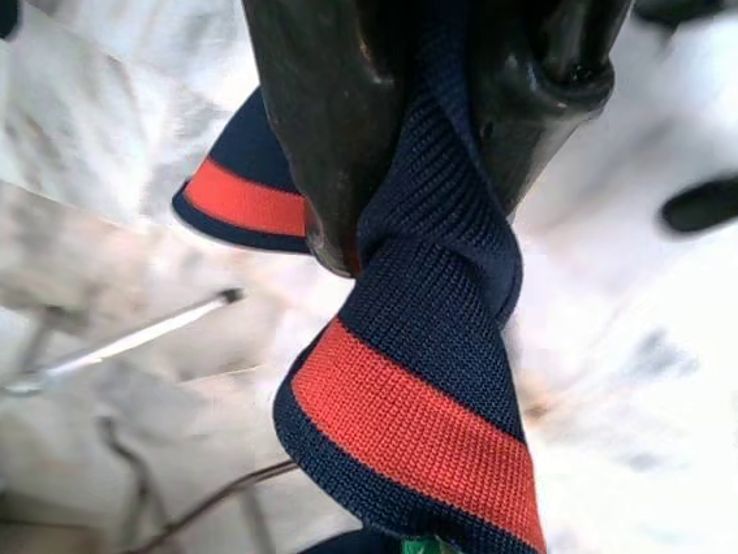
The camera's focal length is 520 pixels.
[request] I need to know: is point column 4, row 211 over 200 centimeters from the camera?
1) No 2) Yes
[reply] 1)
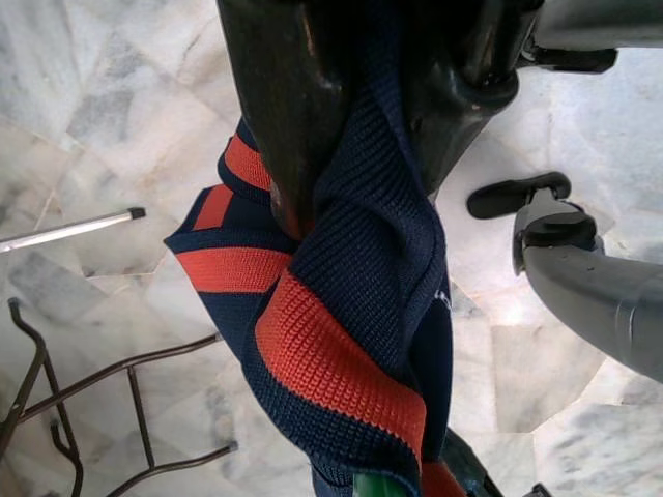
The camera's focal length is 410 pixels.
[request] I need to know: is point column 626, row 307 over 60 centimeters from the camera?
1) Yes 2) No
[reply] 2)
